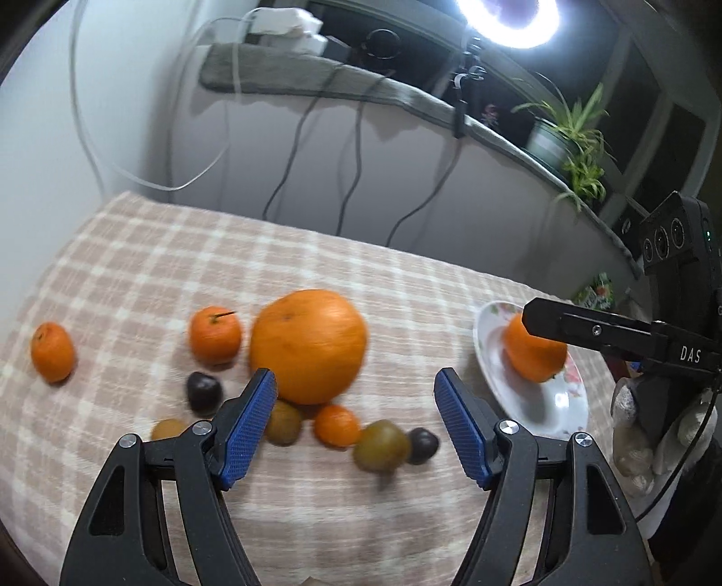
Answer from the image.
Please tell me the depth of the point at (277, 451) as seen from the camera.
It's roughly 140 mm from the lens.

How far back from the lens is the point at (285, 367)?
Around 137 mm.

Camera distance of the point at (263, 340)?
Roughly 143 mm.

What's the camera depth reading for the point at (206, 111)?
It's 315 mm away.

Depth of the point at (517, 375) from the viewer?
The depth is 249 mm.

which one closer to camera, the point at (193, 348) or the point at (173, 443)?
The point at (173, 443) is closer to the camera.

What distance separates the point at (517, 375) from the point at (285, 367)?
My estimate is 239 mm.

